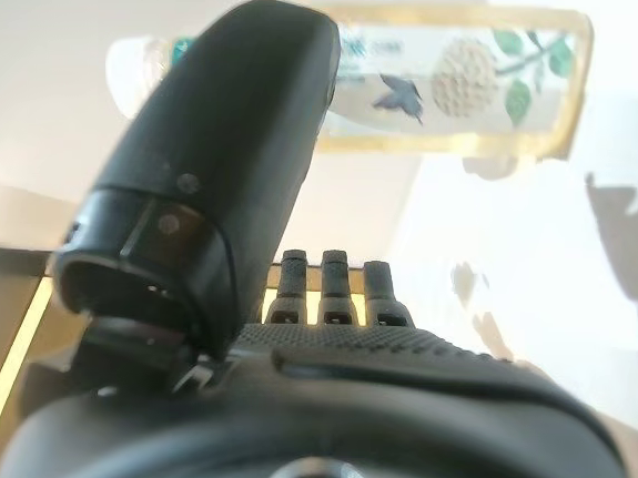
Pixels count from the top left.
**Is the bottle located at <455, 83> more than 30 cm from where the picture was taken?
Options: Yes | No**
No

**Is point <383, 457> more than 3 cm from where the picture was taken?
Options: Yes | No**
Yes

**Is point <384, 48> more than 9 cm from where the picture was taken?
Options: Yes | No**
Yes

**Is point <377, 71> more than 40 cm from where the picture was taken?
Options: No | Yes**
No

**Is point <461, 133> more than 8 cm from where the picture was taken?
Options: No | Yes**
Yes

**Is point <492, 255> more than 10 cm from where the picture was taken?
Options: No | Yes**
Yes

